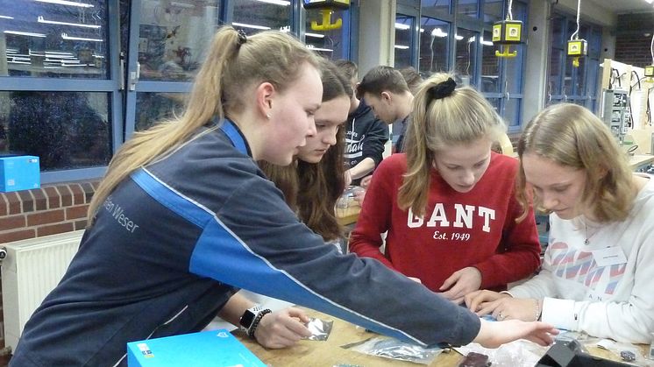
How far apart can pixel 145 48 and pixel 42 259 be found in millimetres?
1396

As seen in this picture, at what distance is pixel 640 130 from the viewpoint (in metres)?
5.79

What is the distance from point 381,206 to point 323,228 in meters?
0.26

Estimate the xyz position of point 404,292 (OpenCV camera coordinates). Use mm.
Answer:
(125, 175, 911)

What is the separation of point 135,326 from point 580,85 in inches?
422

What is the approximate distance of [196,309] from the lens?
1015 millimetres

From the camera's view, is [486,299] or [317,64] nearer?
[317,64]

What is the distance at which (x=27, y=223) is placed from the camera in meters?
2.77

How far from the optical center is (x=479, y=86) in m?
7.28

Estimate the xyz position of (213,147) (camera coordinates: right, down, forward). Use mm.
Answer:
(-183, -58, 917)

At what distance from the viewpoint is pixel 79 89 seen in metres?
3.07

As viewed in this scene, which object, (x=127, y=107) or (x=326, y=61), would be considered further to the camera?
(x=127, y=107)

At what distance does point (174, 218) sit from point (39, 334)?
1.17ft

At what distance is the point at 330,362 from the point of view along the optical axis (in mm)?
1093

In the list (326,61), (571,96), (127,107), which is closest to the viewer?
(326,61)

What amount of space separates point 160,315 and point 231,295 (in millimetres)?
245

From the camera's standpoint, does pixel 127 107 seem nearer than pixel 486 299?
No

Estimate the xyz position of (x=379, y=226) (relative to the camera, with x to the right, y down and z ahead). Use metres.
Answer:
(0.15, 0.12, 1.65)

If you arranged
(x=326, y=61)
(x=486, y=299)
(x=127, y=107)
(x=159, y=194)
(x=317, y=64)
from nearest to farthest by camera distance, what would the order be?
(x=159, y=194)
(x=317, y=64)
(x=486, y=299)
(x=326, y=61)
(x=127, y=107)

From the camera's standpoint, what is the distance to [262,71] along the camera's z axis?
40.2 inches

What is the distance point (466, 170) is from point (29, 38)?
96.4 inches

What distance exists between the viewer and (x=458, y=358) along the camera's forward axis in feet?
3.61

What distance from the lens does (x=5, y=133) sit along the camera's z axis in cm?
286
